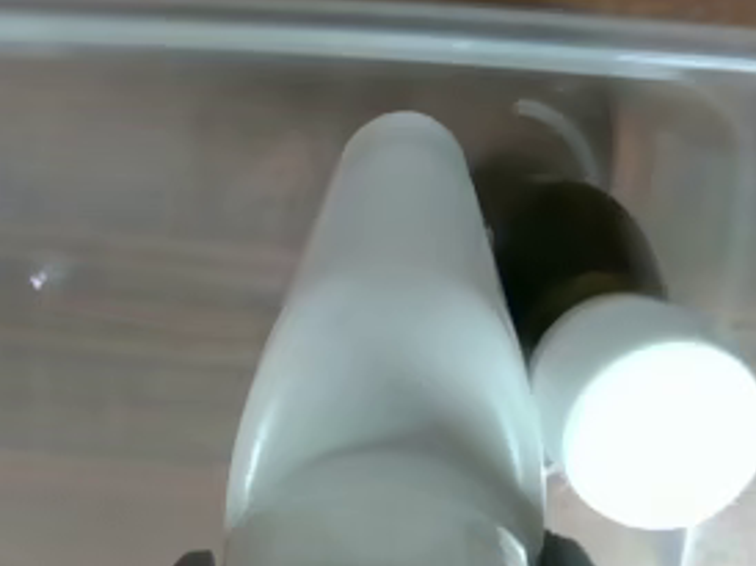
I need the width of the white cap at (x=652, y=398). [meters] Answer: 0.035 meters
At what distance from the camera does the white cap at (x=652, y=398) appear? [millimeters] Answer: 123 millimeters
